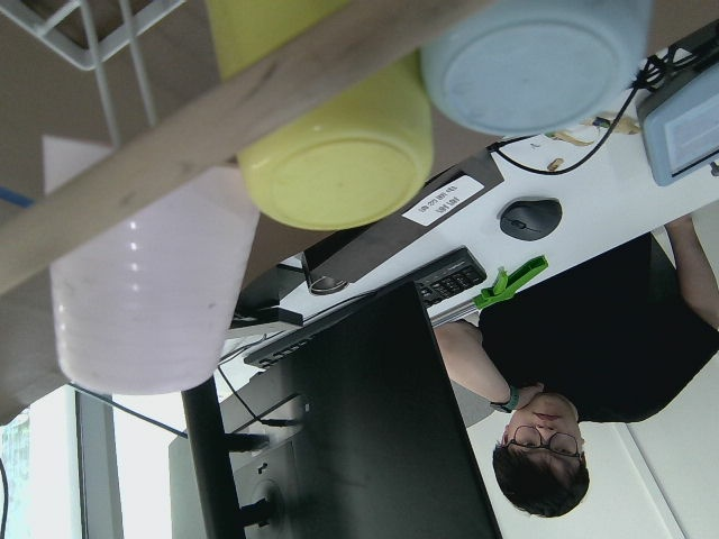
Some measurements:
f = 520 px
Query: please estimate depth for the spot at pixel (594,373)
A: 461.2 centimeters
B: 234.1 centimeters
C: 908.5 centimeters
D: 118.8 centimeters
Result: D
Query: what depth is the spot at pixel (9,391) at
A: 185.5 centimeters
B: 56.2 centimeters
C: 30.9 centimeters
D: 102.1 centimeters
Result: B
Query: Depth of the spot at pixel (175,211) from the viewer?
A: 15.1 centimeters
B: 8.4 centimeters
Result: A
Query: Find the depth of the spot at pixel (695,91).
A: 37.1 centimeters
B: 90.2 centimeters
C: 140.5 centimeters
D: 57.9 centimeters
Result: D
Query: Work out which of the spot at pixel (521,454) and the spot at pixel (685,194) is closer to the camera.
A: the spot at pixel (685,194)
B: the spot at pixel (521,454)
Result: A
